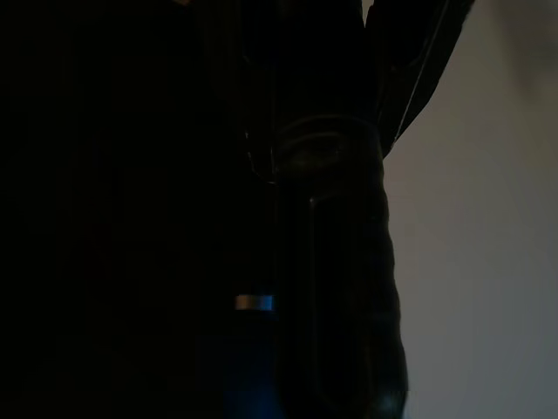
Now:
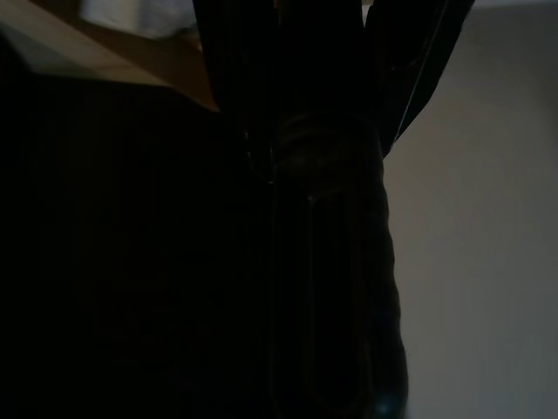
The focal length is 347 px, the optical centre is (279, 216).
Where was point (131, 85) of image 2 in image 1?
out of view
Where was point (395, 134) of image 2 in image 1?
on the gripper
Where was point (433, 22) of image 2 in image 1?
on the gripper
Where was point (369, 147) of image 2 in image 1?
on the gripper
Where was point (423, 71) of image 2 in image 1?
on the gripper
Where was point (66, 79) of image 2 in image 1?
out of view
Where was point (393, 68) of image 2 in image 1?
on the gripper
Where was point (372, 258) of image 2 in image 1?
on the gripper
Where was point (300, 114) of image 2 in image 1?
moved
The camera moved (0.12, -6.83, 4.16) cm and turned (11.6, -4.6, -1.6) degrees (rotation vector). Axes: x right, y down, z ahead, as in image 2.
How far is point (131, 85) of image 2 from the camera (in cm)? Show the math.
In image 1: out of view, so can't triangulate
Depth ≈ 80.5 cm
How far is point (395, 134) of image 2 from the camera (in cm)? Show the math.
In image 1: it moves with the camera, so can't triangulate
Depth ≈ 7.4 cm
